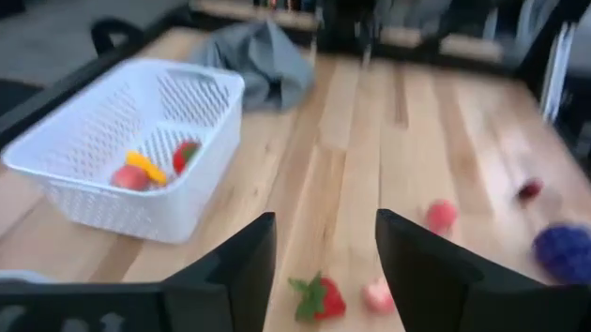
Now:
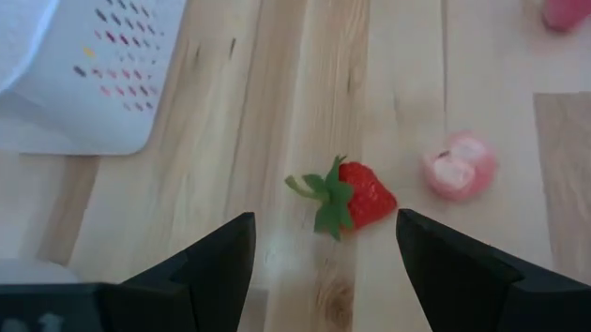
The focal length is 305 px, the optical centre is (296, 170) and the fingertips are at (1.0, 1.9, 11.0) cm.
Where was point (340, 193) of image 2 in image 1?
[319, 292]
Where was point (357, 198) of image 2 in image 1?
[327, 297]
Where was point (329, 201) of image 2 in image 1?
[309, 297]
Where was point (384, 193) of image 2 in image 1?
[341, 299]
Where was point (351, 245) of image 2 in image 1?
[317, 330]
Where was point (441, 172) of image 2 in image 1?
[372, 292]
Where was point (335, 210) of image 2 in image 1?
[313, 303]
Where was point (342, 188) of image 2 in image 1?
[320, 289]
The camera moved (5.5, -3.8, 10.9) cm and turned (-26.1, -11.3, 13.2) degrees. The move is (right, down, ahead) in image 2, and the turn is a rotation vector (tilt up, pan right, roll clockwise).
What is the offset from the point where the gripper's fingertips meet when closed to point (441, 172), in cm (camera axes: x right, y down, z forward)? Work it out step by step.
In image 1: (372, 292)
Lens distortion: small
Corrected for the turn = (372, 292) rotated by (26.1, 11.3, -13.2) degrees = (445, 124)
Disparity in y = 124 - 172 = -48 px
Pixels from centre = 124 - 170 = -46 px
Depth = (focal length × move down - pixels from centre × move ahead) / disparity = (305 × (-3.8) - (-46) × 10.9) / (-48) = (-1159 - (-501.4)) / (-48) = -657.6 / (-48) = 13.7 cm
Right of the camera = (x - centre x) × depth / focal length = (441 - 296) × 13.7 / 305 = 6.5 cm
Down from the camera = (y - centre y) × depth / focal length = (172 - 170) × 13.7 / 305 = 0.1 cm
Offset = (right, down, depth) - fingertips = (6.5, 0.1, 13.7) - (1.0, 1.9, 11.0) = (5.5, -1.8, 2.7) cm
Between the fingers? no
